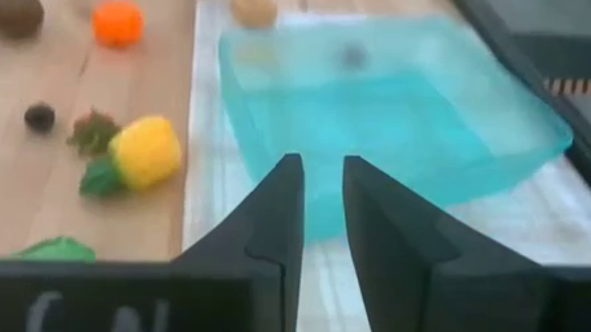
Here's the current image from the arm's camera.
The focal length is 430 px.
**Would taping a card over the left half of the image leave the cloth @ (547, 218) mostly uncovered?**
Yes

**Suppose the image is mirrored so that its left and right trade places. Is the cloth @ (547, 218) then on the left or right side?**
Left

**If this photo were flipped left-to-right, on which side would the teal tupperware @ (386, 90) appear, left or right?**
Left

